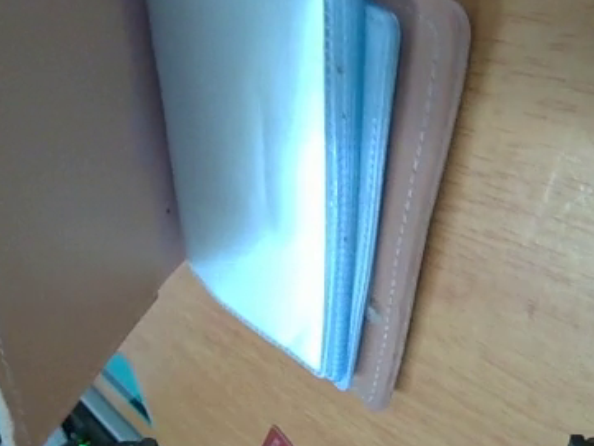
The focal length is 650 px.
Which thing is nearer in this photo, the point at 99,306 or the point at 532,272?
the point at 532,272

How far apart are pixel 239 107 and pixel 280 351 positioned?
0.317 feet

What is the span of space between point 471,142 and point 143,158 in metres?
0.08

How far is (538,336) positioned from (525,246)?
19 millimetres

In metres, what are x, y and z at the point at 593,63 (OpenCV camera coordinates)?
(0.040, -0.022, 0.085)

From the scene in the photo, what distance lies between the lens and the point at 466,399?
0.455ft

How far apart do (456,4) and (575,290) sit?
0.05 meters

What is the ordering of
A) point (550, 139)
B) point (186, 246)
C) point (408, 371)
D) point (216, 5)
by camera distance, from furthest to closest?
1. point (186, 246)
2. point (408, 371)
3. point (216, 5)
4. point (550, 139)

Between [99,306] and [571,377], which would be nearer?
[571,377]

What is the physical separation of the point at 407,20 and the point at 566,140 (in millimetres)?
32

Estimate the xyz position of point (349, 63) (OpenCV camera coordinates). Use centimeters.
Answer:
(0.9, -2.5, 10.4)

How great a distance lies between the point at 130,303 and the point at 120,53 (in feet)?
0.20

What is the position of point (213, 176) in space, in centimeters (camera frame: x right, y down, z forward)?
(-1.9, -1.0, 15.0)

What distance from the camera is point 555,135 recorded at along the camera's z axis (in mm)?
94

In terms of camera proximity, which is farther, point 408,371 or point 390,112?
point 408,371

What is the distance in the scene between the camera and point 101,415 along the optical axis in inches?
19.41

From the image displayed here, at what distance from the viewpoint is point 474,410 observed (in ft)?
0.45

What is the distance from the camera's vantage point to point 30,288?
132 mm

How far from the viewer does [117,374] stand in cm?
39.5

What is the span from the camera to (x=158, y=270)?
0.559 ft

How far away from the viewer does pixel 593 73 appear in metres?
0.09

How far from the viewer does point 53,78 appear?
4.91 inches

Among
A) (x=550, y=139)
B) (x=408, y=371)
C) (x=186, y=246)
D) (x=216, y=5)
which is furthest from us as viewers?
(x=186, y=246)
